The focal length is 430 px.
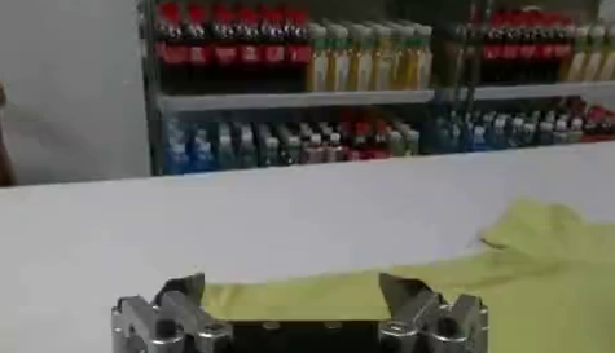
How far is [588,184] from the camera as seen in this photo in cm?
60.1

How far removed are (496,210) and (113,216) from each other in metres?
0.430

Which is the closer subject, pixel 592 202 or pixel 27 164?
pixel 592 202

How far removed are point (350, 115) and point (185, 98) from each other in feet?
1.967

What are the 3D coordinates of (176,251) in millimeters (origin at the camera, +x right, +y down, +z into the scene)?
(-123, 71, 393)

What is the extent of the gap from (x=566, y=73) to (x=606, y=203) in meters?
1.297

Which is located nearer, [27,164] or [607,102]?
[27,164]

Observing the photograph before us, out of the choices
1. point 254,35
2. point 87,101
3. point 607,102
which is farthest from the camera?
point 607,102

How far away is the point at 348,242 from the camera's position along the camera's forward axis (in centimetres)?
42.7

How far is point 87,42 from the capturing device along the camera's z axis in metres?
1.557

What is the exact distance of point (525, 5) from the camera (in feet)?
5.911

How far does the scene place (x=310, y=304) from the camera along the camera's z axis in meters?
0.336

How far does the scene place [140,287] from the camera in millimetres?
340

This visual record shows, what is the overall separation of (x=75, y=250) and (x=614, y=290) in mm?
475

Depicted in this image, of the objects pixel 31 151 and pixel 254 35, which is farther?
pixel 31 151

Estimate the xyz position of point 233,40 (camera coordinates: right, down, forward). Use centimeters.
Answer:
(-21.4, -39.1, 121.3)

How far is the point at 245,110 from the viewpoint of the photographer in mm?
1486

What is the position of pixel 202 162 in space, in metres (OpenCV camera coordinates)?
(-0.324, -0.044, 1.291)

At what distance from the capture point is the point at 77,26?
152.7cm

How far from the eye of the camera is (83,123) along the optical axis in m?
1.669

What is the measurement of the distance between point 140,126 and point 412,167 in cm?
140.7

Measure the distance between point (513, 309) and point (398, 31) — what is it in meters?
1.171

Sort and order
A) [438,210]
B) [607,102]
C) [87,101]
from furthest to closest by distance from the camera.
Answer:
[607,102], [87,101], [438,210]
